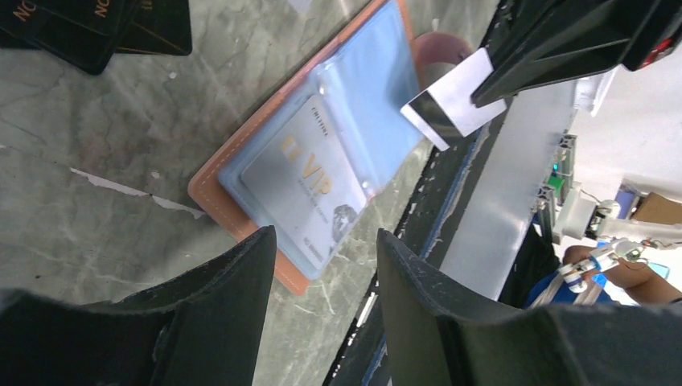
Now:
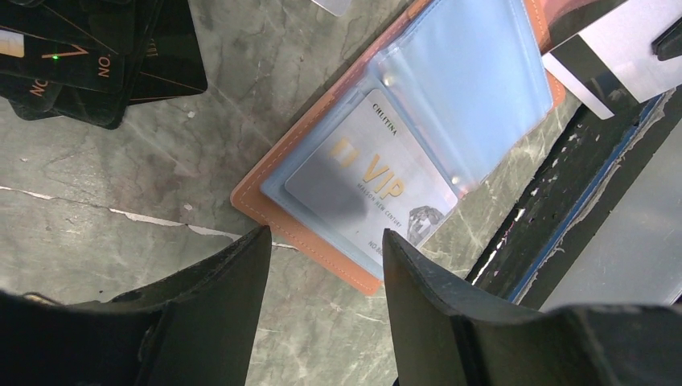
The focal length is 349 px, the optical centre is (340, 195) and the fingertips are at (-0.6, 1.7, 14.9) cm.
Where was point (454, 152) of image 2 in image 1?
[367, 159]
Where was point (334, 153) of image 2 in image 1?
[283, 148]
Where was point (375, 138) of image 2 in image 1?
[313, 138]
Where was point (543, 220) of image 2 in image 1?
[427, 215]
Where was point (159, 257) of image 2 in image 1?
[116, 233]
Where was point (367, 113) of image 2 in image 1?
[308, 115]
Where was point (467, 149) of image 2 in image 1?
[375, 157]
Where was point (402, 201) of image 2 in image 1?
[329, 199]
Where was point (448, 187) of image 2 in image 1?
[360, 190]
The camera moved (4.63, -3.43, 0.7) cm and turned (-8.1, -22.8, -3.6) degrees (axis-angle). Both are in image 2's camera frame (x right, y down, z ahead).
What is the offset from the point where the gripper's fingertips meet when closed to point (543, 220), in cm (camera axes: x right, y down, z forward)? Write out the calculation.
Same point in image 1: (427, 215)
Lens distortion: small
Corrected for the turn = (427, 215) rotated by (8.1, 22.8, 3.6) degrees = (601, 176)
Shift in x = 601 - 543 = 58 px
Pixels from centre = 601 - 340 = 261 px
Depth = (focal length * move right - pixels from centre * move ahead) / shift = (349 * 4.63 - 261 * 0.7) / 58 = (1615.87 - 182.7) / 58 = 1433.17 / 58 = 24.7 cm
Right of the camera ~ 14.5 cm
Down from the camera ~ 1.8 cm
Offset = (right, down, depth) - fingertips = (14.5, 1.8, 24.7) - (-0.6, 1.7, 14.9) = (15.1, 0.1, 9.8) cm
If I closed now, would that point be between the fingertips? no
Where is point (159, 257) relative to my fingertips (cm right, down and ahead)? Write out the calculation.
Same point in image 1: (116, 233)
Lens distortion: small
Corrected for the turn = (116, 233) rotated by (8.1, 22.8, 3.6) degrees = (279, 173)
Shift in x = 279 - 159 = 120 px
Pixels from centre = 279 - 340 = -61 px
Depth = (focal length * move right - pixels from centre * move ahead) / shift = (349 * 4.63 - (-61) * 0.7) / 120 = (1615.87 - (-42.7)) / 120 = 1658.57 / 120 = 13.8 cm
Right of the camera = (x - centre x) * depth / focal length = (159 - 340) * 13.8 / 349 = -7.2 cm
Down from the camera = (y - centre y) * depth / focal length = (257 - 195) * 13.8 / 349 = 2.5 cm
Offset = (right, down, depth) - fingertips = (-7.2, 2.5, 13.8) - (-0.6, 1.7, 14.9) = (-6.6, 0.8, -1.1) cm
If I closed now, would that point be between the fingertips? no
